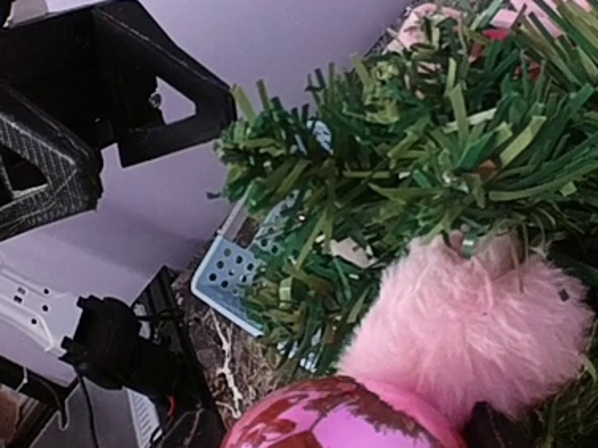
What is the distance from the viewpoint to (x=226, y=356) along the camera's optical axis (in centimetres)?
58.2

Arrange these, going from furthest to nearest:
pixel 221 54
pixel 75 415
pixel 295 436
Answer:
1. pixel 75 415
2. pixel 221 54
3. pixel 295 436

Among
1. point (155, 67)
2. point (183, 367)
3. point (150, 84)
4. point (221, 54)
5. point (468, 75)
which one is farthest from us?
point (221, 54)

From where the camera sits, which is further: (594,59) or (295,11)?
(295,11)

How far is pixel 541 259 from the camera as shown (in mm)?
97

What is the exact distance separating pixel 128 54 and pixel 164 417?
20.10 inches

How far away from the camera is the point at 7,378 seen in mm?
751

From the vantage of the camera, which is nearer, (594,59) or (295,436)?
(295,436)

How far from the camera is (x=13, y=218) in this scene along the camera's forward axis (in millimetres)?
150

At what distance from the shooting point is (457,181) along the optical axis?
3.22 inches

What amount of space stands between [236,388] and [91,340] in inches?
6.12

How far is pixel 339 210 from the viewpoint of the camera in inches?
4.40

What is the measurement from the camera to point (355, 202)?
11.4 cm

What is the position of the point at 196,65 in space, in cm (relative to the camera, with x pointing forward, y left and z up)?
(16.1, 3.2, 4.8)

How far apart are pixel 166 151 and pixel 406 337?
0.413 ft

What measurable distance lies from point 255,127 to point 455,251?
0.143 ft

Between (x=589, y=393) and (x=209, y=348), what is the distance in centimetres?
55.4

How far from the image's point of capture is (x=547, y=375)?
8.4 centimetres

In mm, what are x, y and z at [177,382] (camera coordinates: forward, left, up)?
(603, 141, -183)

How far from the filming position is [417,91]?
9.7cm

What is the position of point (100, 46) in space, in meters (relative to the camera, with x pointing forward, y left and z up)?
(0.186, 0.074, 0.064)

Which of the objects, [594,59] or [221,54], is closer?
[594,59]

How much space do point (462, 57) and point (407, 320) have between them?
4.9 cm
